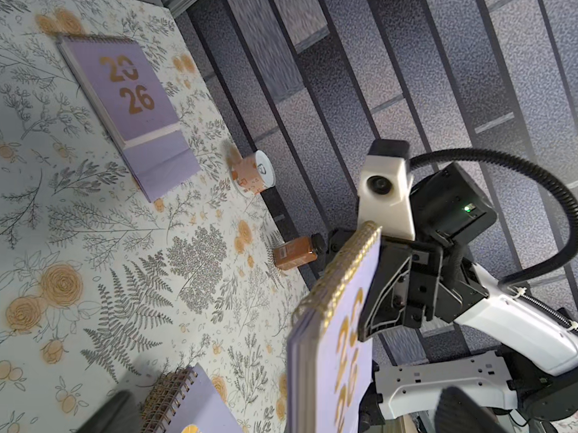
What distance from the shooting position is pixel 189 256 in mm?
504

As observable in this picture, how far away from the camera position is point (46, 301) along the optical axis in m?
0.31

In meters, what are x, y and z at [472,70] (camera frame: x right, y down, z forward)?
(0.353, -0.264, 0.664)

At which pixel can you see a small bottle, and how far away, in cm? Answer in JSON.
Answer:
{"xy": [294, 249], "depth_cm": 72.2}

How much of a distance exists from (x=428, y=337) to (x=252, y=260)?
522mm

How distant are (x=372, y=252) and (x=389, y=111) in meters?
0.57

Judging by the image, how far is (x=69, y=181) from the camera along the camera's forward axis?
37.2 centimetres

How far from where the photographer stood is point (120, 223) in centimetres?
41.6

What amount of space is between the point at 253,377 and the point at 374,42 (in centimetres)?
62.3

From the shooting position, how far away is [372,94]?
2.369 feet

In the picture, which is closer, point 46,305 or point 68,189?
point 46,305

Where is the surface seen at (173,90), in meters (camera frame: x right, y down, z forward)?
(-0.207, -0.211, 0.609)

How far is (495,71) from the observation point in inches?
25.79

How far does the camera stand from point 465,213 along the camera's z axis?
0.34 m

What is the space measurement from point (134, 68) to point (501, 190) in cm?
72.1

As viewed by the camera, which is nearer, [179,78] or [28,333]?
[28,333]

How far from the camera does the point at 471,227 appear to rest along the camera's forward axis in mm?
360

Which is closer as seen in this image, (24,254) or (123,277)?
(24,254)
